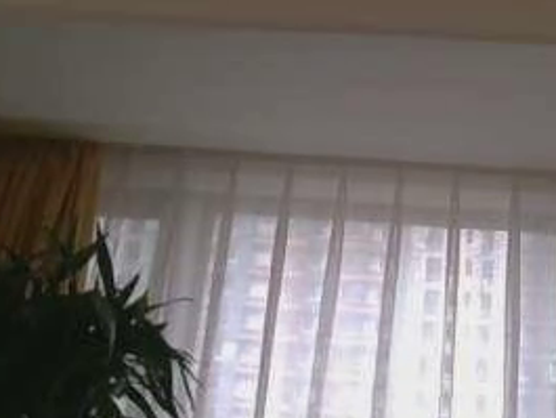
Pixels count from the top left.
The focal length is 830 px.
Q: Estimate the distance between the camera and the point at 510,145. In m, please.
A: About 2.39 m.
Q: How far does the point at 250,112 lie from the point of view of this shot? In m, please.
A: About 2.42 m.
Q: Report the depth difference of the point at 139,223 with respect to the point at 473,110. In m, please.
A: About 0.60 m.
